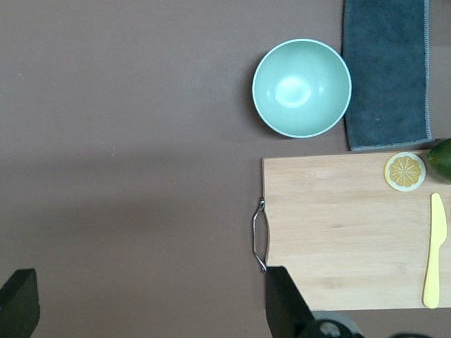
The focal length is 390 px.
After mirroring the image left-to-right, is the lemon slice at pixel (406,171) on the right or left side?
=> left
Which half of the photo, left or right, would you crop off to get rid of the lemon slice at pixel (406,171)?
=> right
